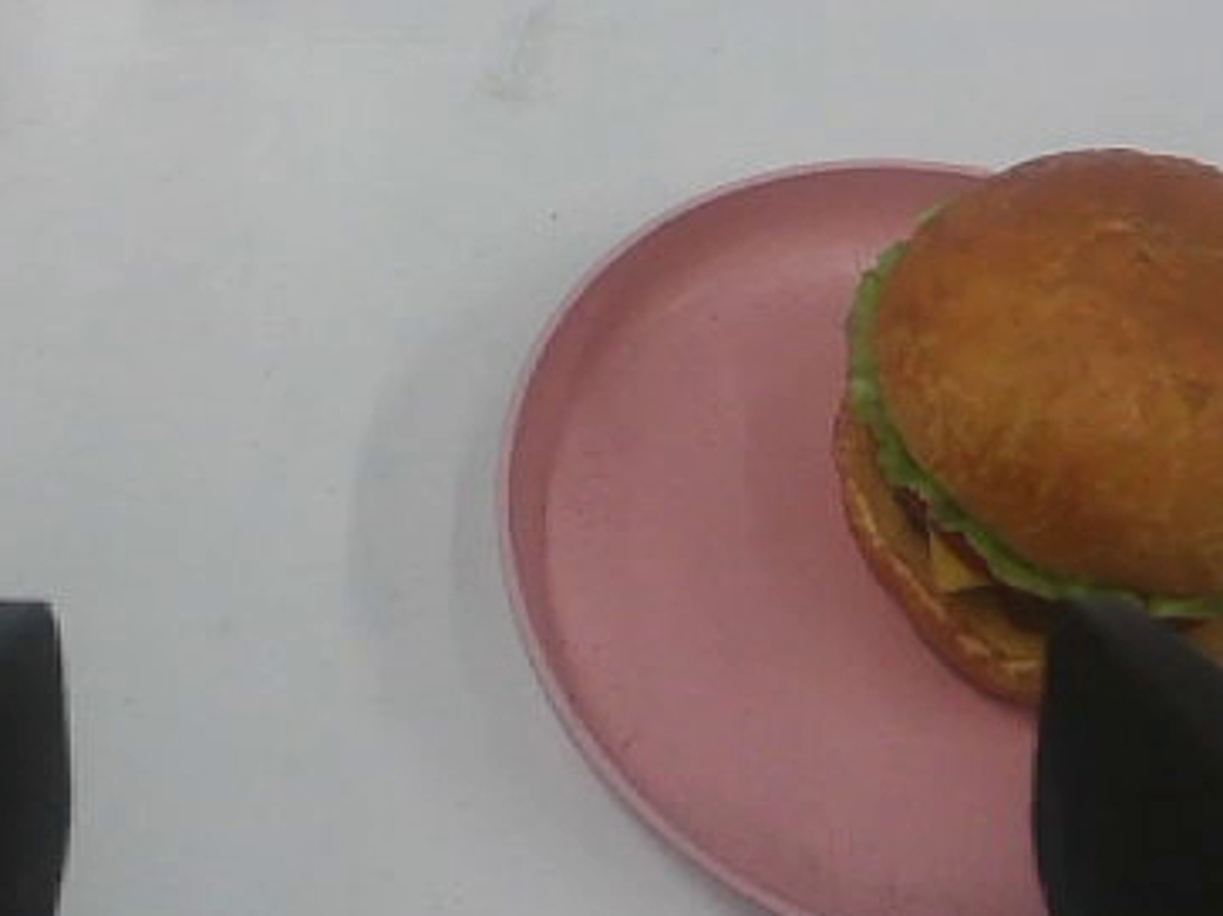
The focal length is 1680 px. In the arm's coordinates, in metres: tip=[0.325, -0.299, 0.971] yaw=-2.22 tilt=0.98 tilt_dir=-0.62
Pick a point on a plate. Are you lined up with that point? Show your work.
Plate: pixel (658, 513)
Spot straight below the gripper: below the image
Gap right in the image: about 0.023 m
Gap up in the image: about 0.144 m
Image right, in the arm's axes = (cos(yaw), sin(yaw)) = (cos(-2.22), sin(-2.22)) = (-0.605, -0.797)
Image up, in the arm's axes = (-sin(yaw), cos(yaw)) = (0.797, -0.605)
Move = gap right * image right + gap up * image up = 0.023 * (-0.605, -0.797) + 0.144 * (0.797, -0.605) = (0.101, -0.105) m
Target = tip + move = (0.325, -0.299) + (0.101, -0.105) = (0.426, -0.404) m
Distance to move = sqrt(0.101^2 + (-0.105)^2) = 0.146 m
Lined up (within 0.02 m)? 0.146 >= 0.02, so no
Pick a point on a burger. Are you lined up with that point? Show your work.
Burger: pixel (1120, 395)
Spot straight below the gripper: below the image
Gap right in the image: about 0.108 m
Gap up in the image: about 0.124 m
Image right, in the arm's axes = (cos(yaw), sin(yaw)) = (cos(-2.22), sin(-2.22)) = (-0.605, -0.797)
Image up, in the arm's axes = (-sin(yaw), cos(yaw)) = (0.797, -0.605)
Move = gap right * image right + gap up * image up = 0.108 * (-0.605, -0.797) + 0.124 * (0.797, -0.605) = (0.033, -0.161) m
Target = tip + move = (0.325, -0.299) + (0.033, -0.161) = (0.358, -0.460) m
Distance to move = sqrt(0.033^2 + (-0.161)^2) = 0.164 m
Lined up (within 0.02 m)? 0.164 >= 0.02, so no
